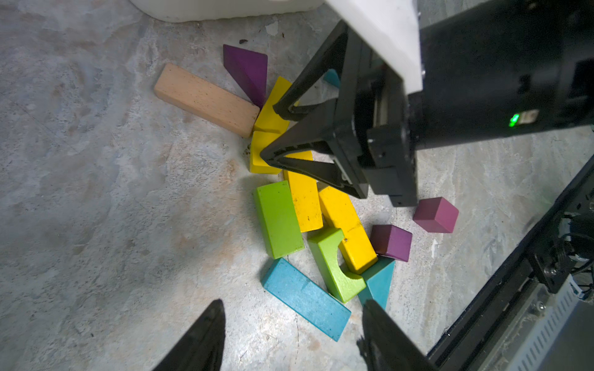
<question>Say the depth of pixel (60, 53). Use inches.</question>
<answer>The camera is 7.0 inches from pixel (60, 53).</answer>
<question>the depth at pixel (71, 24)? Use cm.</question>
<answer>I'd say 18.2 centimeters.</answer>
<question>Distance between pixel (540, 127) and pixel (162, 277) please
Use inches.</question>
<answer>Around 9.7 inches, point to point.</answer>
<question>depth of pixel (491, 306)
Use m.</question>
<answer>Estimated at 0.276 meters.</answer>
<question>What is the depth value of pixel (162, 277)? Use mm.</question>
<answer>Estimated at 177 millimeters.</answer>
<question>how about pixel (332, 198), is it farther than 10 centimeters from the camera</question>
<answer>Yep</answer>
